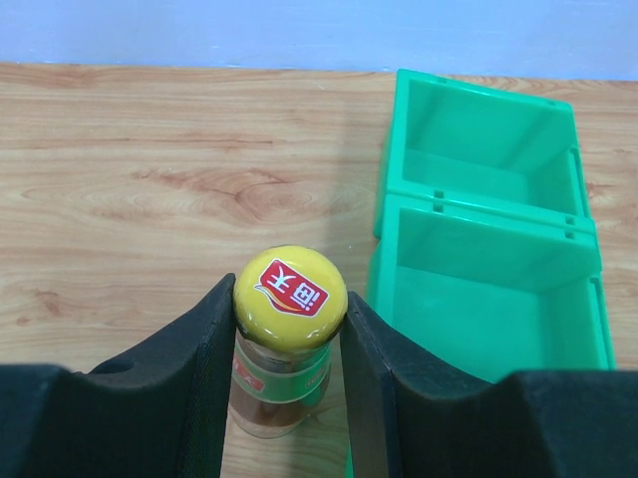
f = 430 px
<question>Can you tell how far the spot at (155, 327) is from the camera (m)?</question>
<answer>About 0.296 m.</answer>
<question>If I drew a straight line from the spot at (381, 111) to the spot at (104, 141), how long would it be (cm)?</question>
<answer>About 25.7 cm.</answer>
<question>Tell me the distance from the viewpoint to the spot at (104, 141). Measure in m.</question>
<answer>About 0.362 m.</answer>
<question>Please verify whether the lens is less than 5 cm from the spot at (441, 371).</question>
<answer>No.</answer>
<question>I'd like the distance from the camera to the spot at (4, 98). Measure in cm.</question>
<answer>About 36.9 cm.</answer>
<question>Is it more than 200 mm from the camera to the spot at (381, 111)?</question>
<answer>Yes.</answer>
